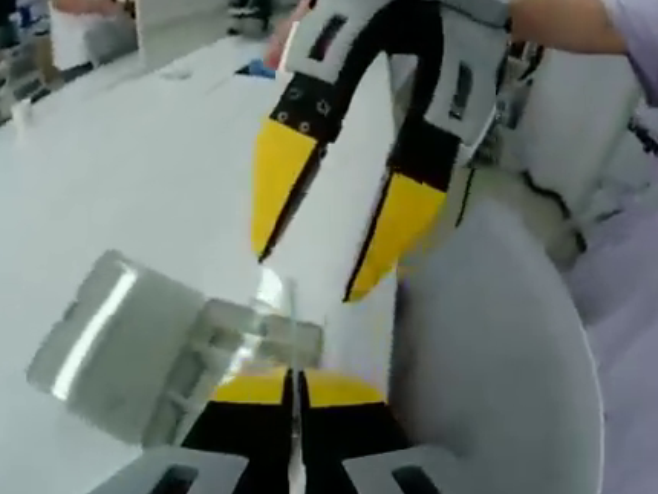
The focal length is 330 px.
- the point at (516, 129) distance from viewpoint: 2.26 m
- the point at (247, 360) camera distance: 0.26 m
- distance between the point at (377, 335) and the point at (247, 360): 0.15 m
- range to the point at (377, 335): 0.35 m
- the point at (193, 191) depth value: 0.48 m
- proximity winner the point at (196, 210) vs the point at (473, 29): the point at (473, 29)
